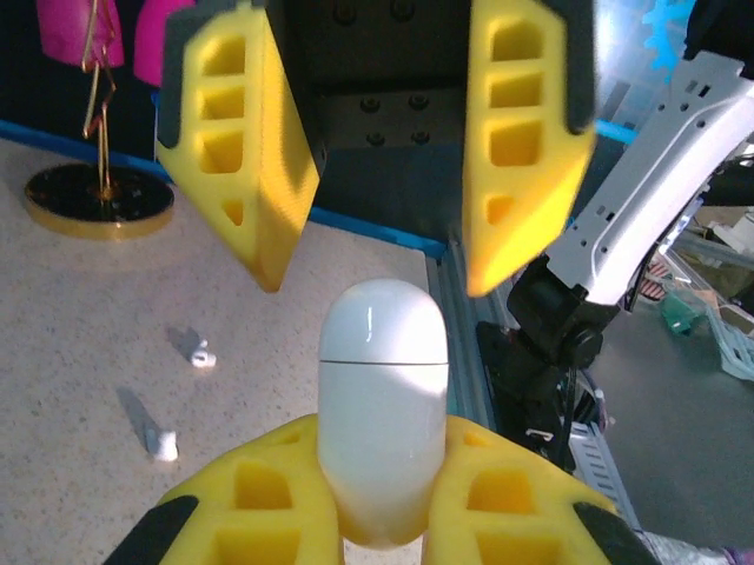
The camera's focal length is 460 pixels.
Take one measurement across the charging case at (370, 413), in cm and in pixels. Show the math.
Actual size ≈ 2.0 cm
Endpoints: (318, 413), (445, 413)
Apparent size = 445 - 318 = 127 px
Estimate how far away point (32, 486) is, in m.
0.289
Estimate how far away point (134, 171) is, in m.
0.601
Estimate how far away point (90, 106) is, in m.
0.439
